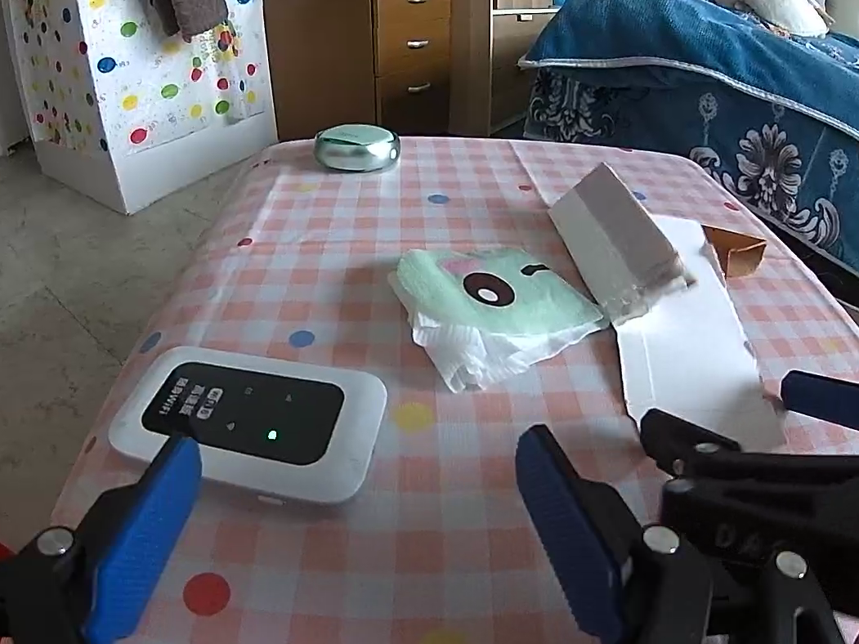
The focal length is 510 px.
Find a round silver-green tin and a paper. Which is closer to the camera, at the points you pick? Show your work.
Round silver-green tin: pixel (356, 148), depth ≈ 36.7 cm
Paper: pixel (686, 351), depth ≈ 19.3 cm
Compare the depths: 19.3 < 36.7
Closer to the camera: paper
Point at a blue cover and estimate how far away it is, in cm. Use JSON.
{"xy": [767, 105], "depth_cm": 39.1}
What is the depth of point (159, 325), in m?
0.25
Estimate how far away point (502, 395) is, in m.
0.19
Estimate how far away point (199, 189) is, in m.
1.44
